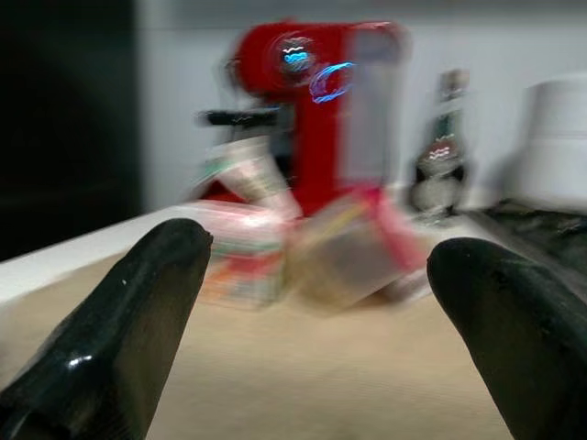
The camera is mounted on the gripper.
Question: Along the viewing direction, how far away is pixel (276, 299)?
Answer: Depth: 26.2 centimeters.

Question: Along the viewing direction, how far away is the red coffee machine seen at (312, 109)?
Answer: Depth: 50.0 centimeters.

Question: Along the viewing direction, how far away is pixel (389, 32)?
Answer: Depth: 50.2 centimeters.

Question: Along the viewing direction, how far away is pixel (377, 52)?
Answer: Depth: 50.3 centimeters.

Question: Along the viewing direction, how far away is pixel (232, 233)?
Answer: Depth: 23.7 centimeters.

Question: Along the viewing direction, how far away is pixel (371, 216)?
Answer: Depth: 23.4 centimeters.

